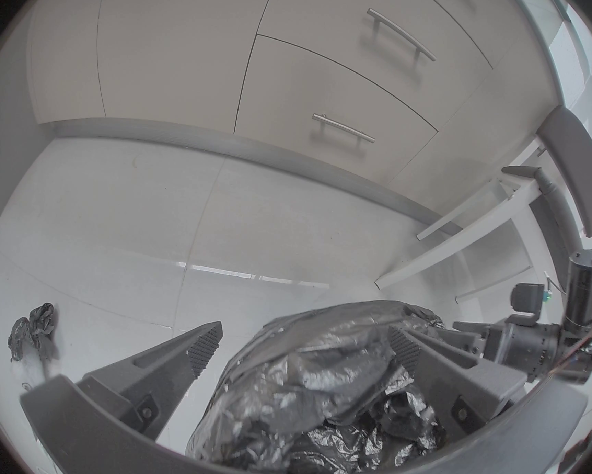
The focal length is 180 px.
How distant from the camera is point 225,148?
1.530ft

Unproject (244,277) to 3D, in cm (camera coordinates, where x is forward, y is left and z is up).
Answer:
(33.9, 10.1, -7.9)

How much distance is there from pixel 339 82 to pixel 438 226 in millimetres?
608

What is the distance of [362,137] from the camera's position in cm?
35.2

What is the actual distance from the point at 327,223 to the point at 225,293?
0.320m

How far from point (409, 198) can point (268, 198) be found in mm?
468

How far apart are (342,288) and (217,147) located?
1.692ft

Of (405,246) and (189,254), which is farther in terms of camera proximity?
(405,246)

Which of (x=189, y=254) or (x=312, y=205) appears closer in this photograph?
(x=189, y=254)

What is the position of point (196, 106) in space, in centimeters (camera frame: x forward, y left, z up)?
(30.6, 22.0, 28.5)

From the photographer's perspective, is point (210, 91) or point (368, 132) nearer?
point (210, 91)

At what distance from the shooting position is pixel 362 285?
0.429 metres

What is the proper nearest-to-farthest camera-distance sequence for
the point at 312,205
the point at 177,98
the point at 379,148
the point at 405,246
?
the point at 177,98 < the point at 379,148 < the point at 312,205 < the point at 405,246

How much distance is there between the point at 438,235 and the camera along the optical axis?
2.471ft

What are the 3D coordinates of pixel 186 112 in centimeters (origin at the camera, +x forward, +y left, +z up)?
(31.2, 24.8, 28.1)

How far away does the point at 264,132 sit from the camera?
1.225 ft

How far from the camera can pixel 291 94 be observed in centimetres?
29.9

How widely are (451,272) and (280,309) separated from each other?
813 millimetres

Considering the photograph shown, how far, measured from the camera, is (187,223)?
1.141 ft

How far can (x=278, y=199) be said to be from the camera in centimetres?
47.2

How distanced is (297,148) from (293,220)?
182 mm

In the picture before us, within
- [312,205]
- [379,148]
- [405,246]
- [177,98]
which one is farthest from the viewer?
[405,246]

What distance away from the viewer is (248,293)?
325 mm
